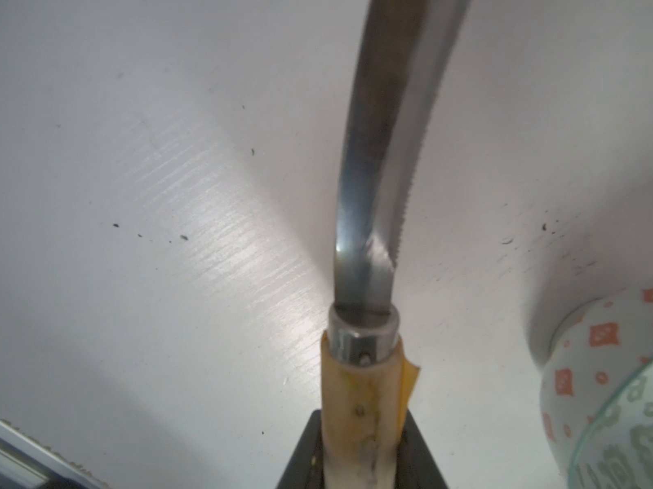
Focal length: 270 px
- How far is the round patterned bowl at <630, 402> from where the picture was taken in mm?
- Somewhere near 132 millimeters.
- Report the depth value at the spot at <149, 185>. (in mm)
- Roughly 115 millimeters from the viewpoint.
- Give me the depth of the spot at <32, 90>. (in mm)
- 105 millimeters or so.
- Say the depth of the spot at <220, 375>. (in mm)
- 143 millimeters.
